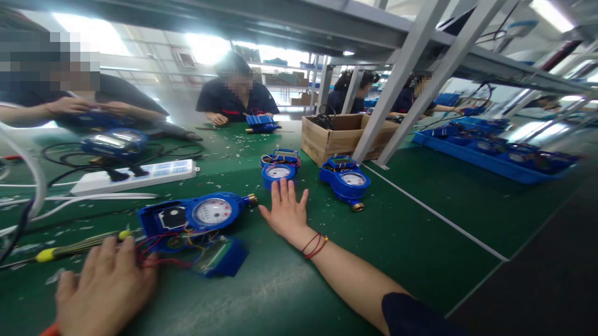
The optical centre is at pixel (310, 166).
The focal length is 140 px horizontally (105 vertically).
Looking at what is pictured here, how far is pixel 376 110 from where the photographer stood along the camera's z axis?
38.6 cm

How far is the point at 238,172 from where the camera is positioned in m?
0.498

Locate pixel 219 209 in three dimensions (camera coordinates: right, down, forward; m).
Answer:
(-0.174, 0.110, 0.277)

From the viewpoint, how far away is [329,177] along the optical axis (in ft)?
1.314

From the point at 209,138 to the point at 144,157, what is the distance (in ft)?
0.851

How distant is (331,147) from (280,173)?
0.208 m

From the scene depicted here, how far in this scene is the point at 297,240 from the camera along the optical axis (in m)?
0.269

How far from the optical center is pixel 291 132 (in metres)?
0.903

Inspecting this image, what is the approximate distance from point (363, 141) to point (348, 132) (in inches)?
2.38

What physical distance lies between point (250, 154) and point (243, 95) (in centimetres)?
59.6

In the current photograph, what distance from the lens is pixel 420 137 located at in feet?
2.789

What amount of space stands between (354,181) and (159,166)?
1.948 feet

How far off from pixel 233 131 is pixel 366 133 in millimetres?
719

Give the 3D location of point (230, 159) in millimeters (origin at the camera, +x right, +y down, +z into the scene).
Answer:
(-311, -40, 567)

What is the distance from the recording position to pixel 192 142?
0.626m

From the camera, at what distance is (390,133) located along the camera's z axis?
564mm

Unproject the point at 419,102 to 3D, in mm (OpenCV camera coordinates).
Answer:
(315, -245, 415)

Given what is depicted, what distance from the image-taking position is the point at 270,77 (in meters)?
3.570
